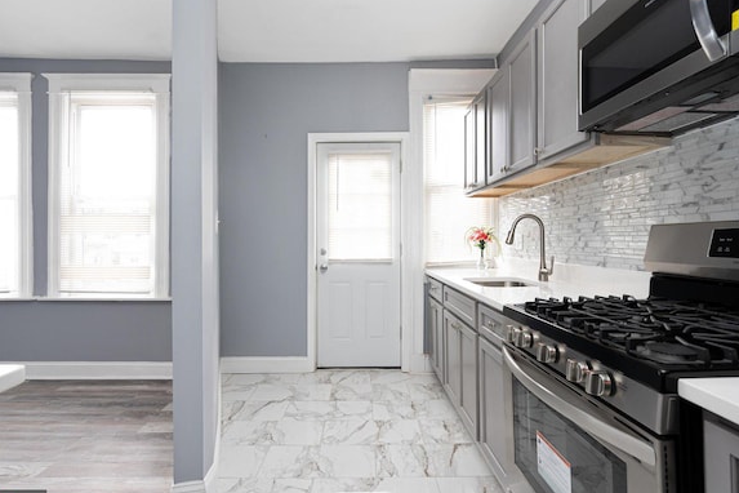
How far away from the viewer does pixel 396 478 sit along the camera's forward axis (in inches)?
90.7

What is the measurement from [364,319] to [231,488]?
217cm

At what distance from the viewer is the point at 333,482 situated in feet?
7.47

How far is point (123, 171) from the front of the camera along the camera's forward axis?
4.07 metres

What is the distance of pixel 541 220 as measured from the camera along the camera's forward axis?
2.88 m

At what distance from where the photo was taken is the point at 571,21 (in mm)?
1972

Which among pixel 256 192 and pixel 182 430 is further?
pixel 256 192

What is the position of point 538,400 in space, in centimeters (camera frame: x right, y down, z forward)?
(54, 50, 148)

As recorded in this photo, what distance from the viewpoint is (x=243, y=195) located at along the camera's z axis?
415cm

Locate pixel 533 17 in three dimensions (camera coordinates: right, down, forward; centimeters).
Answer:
(118, -165, 330)

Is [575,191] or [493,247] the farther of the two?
[493,247]

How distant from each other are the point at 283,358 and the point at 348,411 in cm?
116

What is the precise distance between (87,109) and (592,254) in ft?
13.9

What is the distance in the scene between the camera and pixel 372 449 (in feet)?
8.58

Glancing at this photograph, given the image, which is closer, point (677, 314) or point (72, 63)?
point (677, 314)

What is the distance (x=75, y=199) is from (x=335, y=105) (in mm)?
2455

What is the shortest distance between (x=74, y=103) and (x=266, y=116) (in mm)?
1683

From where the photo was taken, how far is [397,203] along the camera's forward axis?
4212 millimetres

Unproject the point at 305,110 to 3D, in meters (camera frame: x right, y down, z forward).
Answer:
(-0.59, -1.24, 4.18)

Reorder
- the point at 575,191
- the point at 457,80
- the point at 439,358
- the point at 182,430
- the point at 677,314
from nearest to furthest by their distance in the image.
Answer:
the point at 677,314 < the point at 182,430 < the point at 575,191 < the point at 439,358 < the point at 457,80

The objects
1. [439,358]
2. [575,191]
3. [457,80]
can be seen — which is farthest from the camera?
[457,80]

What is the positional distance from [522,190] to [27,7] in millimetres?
3835

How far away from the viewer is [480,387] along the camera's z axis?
7.60 ft
